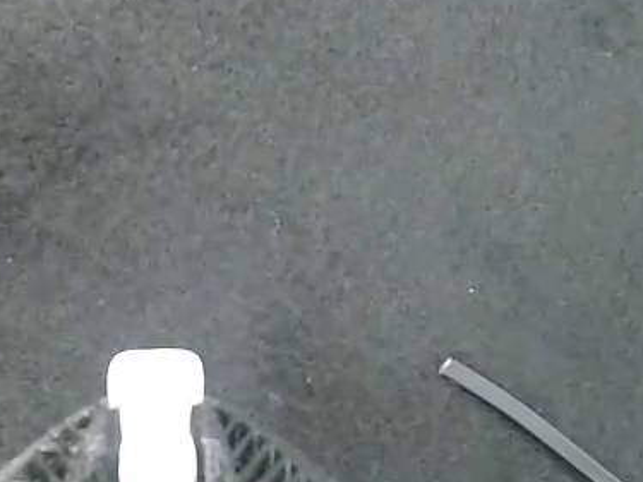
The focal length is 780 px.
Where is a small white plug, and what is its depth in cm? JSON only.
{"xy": [156, 386], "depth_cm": 13.2}
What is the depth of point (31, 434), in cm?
17.5
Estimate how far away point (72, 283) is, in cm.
17.5
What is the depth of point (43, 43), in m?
0.173
